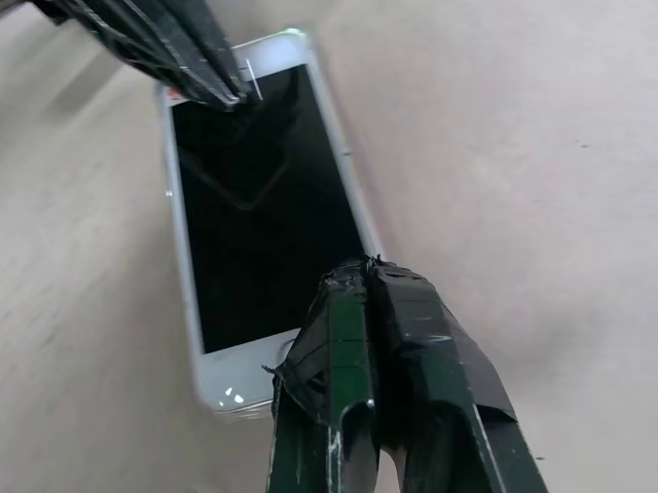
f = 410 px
**Looking at this photo, is the surface at (76, 126) or the surface at (307, 80) farther from where the picture was taken?**
The surface at (76, 126).

**At what distance from the camera does the surface at (506, 124) appear? I need it in cm.**
Depth: 11.8 centimetres.

**Estimate the camera's range to the surface at (276, 335). I need it in cm.**
I'd say 10.1 centimetres.

**Give me the range from the camera to the surface at (579, 109). I need it in cm.**
Somewhere near 11.5 centimetres.

**Please tell me the depth of the surface at (160, 319) as seen from the camera. I need it in cm.**
Approximately 11.8 centimetres.

**How distant is the surface at (307, 80) from the surface at (25, 421)? I need it in cm.**
Approximately 13.1 centimetres.

